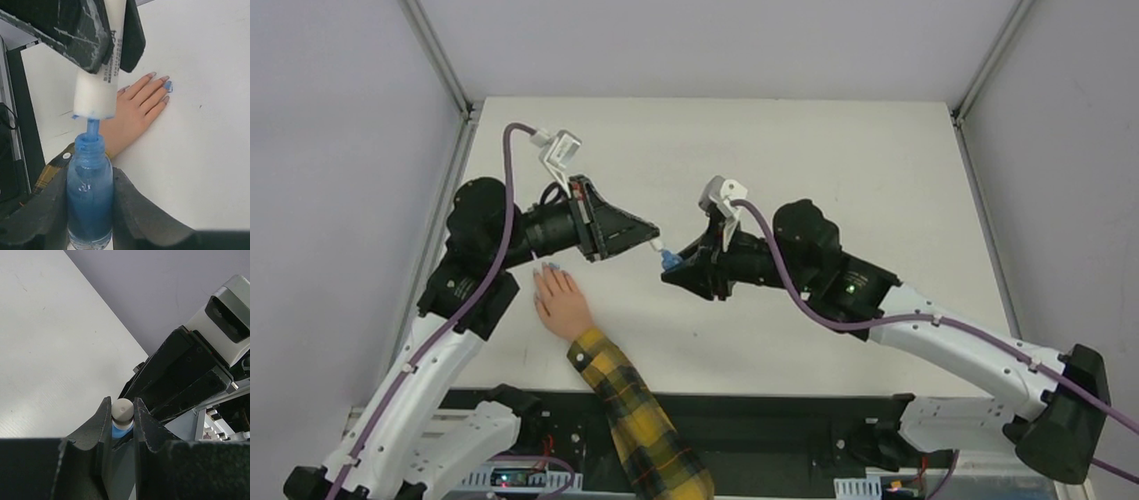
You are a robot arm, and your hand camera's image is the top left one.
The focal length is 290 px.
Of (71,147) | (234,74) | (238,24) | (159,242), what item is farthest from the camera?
(238,24)

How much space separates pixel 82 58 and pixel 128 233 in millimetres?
60

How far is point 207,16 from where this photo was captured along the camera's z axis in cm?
60.7

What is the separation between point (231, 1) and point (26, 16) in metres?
0.60

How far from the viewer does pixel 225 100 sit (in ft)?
1.62

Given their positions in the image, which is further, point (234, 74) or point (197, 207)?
point (234, 74)

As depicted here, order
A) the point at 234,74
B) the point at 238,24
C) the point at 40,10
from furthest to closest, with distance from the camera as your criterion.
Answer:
the point at 238,24 → the point at 234,74 → the point at 40,10

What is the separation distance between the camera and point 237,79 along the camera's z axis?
51.4cm

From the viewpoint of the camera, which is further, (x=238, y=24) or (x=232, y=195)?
(x=238, y=24)

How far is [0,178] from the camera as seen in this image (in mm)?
449

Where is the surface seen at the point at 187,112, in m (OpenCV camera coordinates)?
(0.100, -0.019, 0.490)

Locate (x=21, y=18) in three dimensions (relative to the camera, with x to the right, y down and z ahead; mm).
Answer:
(-39, -40, 109)

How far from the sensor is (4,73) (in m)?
0.60

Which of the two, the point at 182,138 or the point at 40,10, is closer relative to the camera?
the point at 40,10

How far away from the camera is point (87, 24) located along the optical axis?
0.10 metres

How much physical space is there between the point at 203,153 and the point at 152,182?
0.287ft

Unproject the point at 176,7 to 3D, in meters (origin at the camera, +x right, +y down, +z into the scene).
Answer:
(0.105, -0.243, 0.636)

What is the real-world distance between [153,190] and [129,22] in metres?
0.34

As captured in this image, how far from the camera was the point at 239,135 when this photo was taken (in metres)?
0.46

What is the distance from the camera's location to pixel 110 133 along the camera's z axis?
1.460ft

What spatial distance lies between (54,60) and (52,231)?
0.56m

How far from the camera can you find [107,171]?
115mm

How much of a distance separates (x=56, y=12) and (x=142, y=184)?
35.4 centimetres
